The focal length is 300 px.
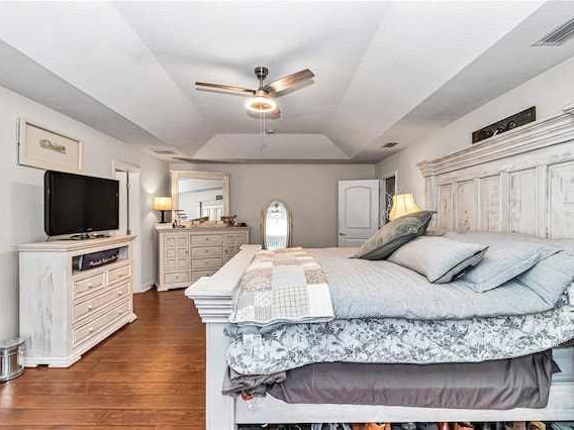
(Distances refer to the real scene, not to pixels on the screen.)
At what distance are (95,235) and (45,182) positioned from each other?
0.90 m

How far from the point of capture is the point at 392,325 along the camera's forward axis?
141 centimetres

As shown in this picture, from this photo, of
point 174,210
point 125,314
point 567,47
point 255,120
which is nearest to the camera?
point 567,47

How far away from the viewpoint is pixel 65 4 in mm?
1718

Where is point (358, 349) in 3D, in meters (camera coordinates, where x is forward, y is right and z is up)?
(1.38, 0.32, -0.61)

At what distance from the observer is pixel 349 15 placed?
1911mm

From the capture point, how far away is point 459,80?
2.18 m

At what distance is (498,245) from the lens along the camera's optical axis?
1615 mm

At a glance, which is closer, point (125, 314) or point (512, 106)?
point (512, 106)

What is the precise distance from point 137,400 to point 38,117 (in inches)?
99.4

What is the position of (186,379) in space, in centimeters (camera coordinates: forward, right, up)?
(218, -72, -118)

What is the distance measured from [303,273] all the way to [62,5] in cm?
202

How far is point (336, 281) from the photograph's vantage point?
1.51 meters

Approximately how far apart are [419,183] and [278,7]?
2.82 meters

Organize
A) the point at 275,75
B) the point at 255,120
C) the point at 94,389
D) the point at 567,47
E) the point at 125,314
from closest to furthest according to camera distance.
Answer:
the point at 567,47 < the point at 94,389 < the point at 275,75 < the point at 125,314 < the point at 255,120

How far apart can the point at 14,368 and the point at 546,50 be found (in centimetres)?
410

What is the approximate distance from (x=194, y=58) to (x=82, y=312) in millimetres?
2342

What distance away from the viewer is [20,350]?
2.29 metres

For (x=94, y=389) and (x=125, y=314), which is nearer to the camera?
(x=94, y=389)

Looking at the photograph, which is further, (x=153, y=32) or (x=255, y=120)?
(x=255, y=120)

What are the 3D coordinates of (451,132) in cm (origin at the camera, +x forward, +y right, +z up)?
(314, 170, 85)

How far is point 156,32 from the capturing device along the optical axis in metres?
2.09

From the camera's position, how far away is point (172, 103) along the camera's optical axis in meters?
3.29
